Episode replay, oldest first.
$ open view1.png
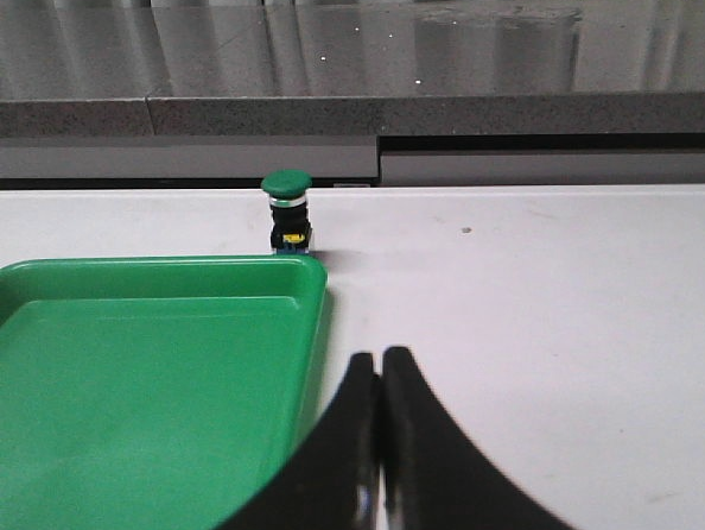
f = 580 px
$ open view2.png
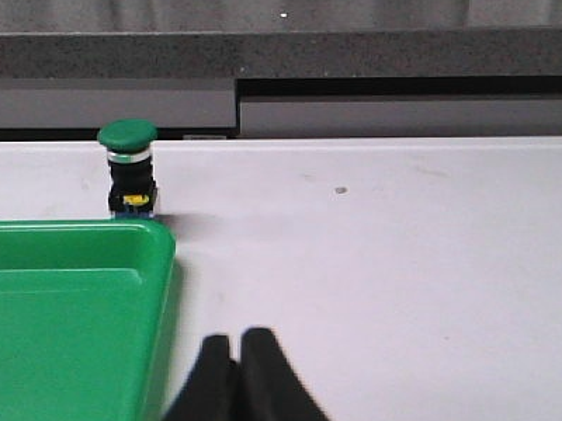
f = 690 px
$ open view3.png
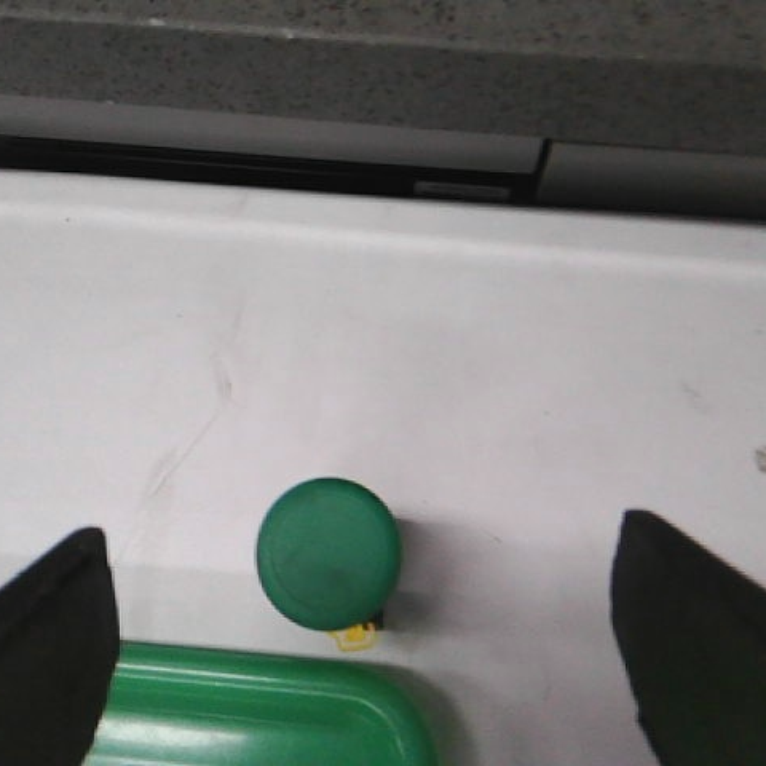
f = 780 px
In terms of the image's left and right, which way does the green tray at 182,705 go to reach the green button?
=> Right.
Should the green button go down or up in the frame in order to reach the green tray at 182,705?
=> Down.
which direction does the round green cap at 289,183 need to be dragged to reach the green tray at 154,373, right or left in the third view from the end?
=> Left.
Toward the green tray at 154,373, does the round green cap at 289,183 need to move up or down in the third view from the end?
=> Down.
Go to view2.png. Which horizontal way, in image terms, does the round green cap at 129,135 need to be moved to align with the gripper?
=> Right.
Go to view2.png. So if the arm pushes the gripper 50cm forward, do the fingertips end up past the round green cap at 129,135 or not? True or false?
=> True.
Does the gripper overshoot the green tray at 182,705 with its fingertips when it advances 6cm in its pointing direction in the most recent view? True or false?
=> False.
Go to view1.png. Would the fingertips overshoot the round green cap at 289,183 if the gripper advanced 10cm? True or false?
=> False.
